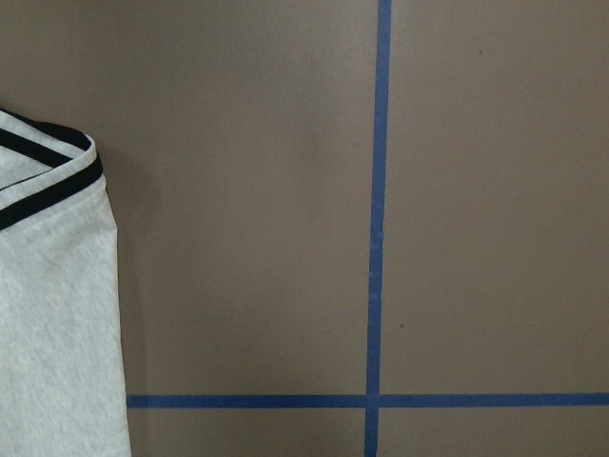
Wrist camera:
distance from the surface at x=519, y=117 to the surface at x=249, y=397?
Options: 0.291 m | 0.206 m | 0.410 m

0.291 m

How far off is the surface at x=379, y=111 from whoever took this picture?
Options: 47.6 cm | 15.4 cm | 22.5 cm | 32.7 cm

32.7 cm

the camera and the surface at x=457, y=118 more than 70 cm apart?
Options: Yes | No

No

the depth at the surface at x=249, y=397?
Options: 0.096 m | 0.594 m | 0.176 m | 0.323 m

0.323 m

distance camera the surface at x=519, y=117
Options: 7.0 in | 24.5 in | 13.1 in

13.1 in

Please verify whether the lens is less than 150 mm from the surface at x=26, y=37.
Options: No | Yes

No

